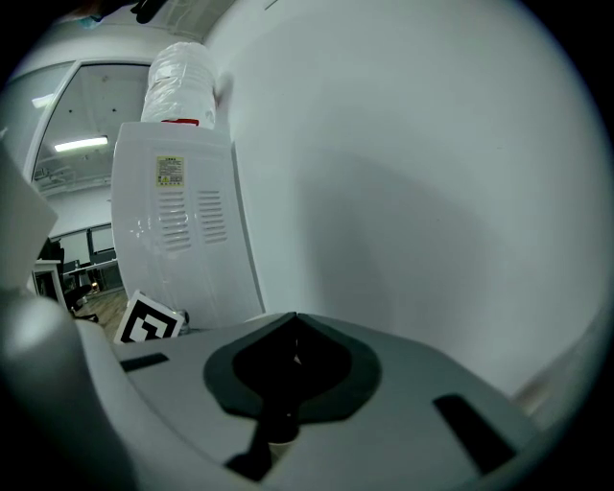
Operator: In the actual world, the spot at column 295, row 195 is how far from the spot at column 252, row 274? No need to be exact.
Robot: 23 centimetres
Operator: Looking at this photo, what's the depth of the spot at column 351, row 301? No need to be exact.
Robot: 20 centimetres
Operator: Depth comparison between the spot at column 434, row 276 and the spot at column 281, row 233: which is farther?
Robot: the spot at column 281, row 233
